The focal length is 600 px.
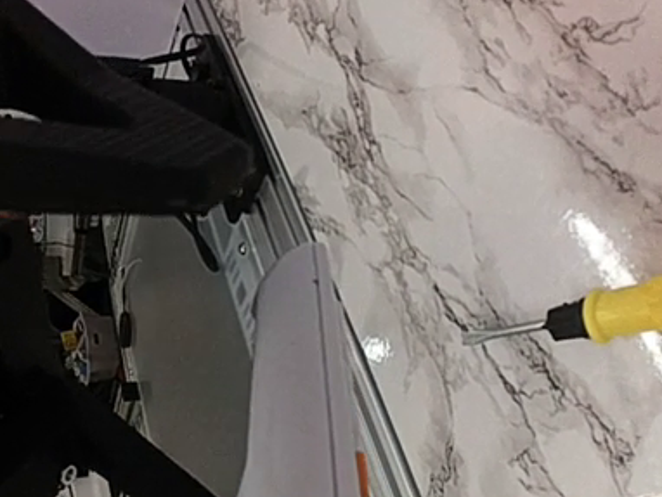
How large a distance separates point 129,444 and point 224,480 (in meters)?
0.416

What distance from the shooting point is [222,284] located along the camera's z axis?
1.677ft

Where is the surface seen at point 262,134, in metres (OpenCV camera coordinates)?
(-0.051, -0.087, 0.448)

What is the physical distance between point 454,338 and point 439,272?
0.032 m

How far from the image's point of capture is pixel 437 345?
0.913 ft

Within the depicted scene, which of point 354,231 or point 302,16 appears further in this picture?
point 302,16

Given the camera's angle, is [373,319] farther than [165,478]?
Yes

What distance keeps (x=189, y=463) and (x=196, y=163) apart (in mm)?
598

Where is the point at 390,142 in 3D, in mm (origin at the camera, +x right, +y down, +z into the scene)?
(32, -56, 311)

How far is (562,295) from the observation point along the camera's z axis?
0.711 ft

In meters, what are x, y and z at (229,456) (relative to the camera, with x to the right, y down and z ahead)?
(-0.088, 0.183, 0.500)

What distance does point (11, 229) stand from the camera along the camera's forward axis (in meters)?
0.126

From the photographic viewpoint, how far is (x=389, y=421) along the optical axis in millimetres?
307

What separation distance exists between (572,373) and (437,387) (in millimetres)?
80

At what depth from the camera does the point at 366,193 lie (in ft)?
1.087

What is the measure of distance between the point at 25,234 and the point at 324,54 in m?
0.278

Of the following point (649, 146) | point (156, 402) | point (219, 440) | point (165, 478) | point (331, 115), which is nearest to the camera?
point (165, 478)

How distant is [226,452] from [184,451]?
0.135 meters

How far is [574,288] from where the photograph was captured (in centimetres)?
21.2

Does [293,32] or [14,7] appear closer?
[14,7]

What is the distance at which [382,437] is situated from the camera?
312 millimetres

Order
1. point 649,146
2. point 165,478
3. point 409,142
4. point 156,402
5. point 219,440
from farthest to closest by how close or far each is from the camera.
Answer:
1. point 156,402
2. point 219,440
3. point 409,142
4. point 649,146
5. point 165,478

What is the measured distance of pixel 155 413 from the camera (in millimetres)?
725
